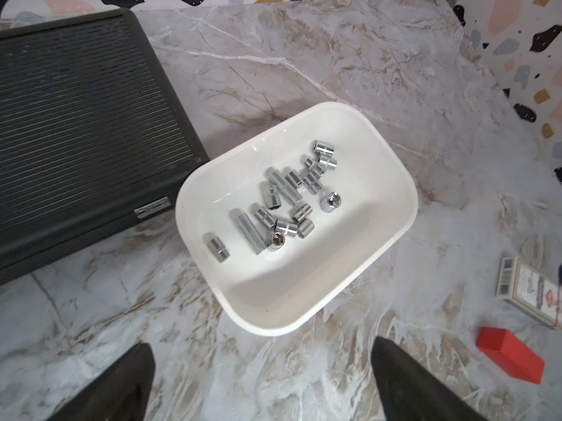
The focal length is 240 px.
Question: Estimate the camera's range to the point at <249, 147>. (in cm) Leave out the unit.
Answer: 23.8

Question: Would the point at <182, 132> be farther from the viewpoint than the point at <471, 246>? Reply YES or NO.
Answer: NO

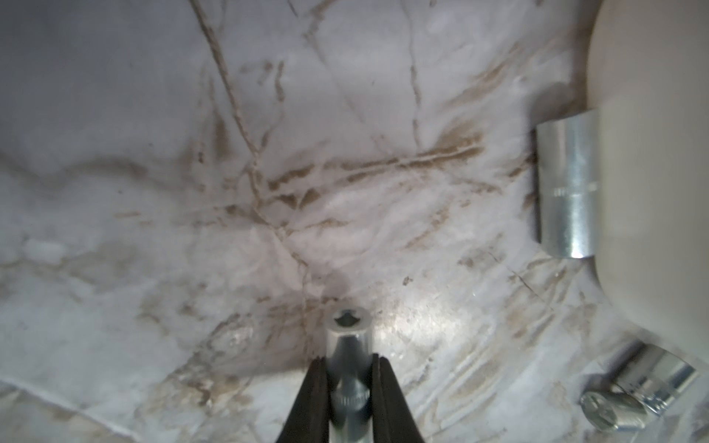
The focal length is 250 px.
Question: Estimate the camera's range to the point at <347, 100>. (in cm) Leave out the unit.
Answer: 8.3

Question: Would the point at <384, 89> be farther from the viewpoint than the point at <639, 414>? Reply YES or NO.
Answer: NO

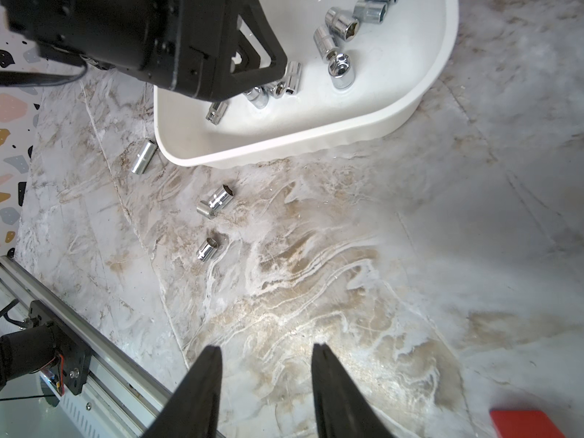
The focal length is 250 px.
Question: Estimate the camera's range to the point at <339, 180>. (in cm) Leave out the unit.
Answer: 22.7

Question: Would the point at <453, 360> be farther from the viewpoint than the point at <40, 27>? Reply YES or NO.
Answer: YES

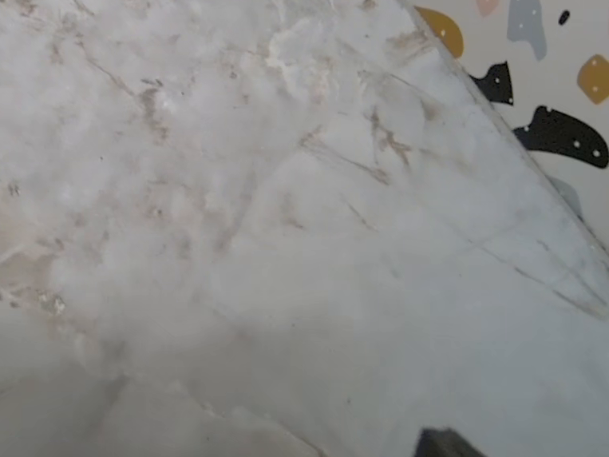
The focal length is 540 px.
Question: Estimate the camera's range to the point at <480, 423>. (in cm) Leave out the unit.
Answer: 19.6

